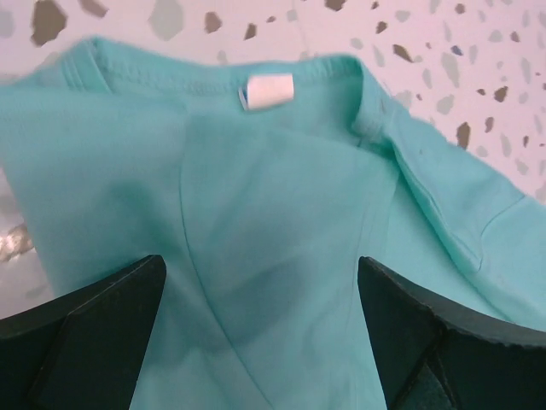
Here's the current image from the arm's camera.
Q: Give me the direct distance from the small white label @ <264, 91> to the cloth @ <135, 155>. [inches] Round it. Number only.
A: 3
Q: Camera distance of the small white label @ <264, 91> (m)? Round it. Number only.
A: 0.17
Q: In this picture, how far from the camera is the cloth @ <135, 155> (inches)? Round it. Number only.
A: 6
